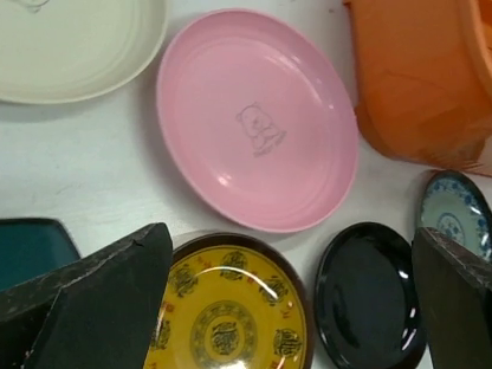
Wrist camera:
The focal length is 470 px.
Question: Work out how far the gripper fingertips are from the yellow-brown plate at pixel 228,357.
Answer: About 23.0 cm straight-line.

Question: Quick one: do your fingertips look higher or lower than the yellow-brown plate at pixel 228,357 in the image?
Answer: In the image, the fingertips appear higher than the yellow-brown plate at pixel 228,357.

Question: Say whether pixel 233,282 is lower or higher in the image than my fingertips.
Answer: In the image, pixel 233,282 appears lower than the fingertips.

